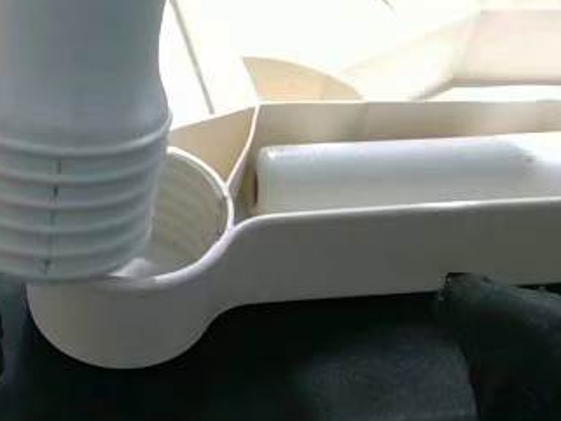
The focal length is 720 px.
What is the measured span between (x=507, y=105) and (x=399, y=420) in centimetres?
9.8

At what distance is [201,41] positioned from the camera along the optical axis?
23.3cm

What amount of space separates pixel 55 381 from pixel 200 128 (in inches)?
2.84

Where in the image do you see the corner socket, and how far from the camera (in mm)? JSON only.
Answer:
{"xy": [184, 200], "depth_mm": 167}

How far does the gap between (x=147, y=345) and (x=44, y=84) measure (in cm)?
6.6

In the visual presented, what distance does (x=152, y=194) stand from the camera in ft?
0.427

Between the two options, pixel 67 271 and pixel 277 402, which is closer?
pixel 67 271

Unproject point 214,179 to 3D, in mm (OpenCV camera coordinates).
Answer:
(-15, -7, 162)

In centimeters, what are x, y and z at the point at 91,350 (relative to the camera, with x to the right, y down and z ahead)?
(-4.1, 3.1, 15.0)

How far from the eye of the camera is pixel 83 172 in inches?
4.47

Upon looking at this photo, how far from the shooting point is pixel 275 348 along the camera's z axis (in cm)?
17.5

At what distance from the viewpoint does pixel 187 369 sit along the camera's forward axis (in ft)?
0.539

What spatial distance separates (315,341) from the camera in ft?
0.588

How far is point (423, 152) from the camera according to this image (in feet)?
0.626

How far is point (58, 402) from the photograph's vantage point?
0.150m

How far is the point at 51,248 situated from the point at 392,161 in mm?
98

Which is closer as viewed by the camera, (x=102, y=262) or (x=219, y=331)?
(x=102, y=262)

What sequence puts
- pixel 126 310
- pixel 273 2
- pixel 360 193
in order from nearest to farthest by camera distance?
pixel 126 310
pixel 360 193
pixel 273 2
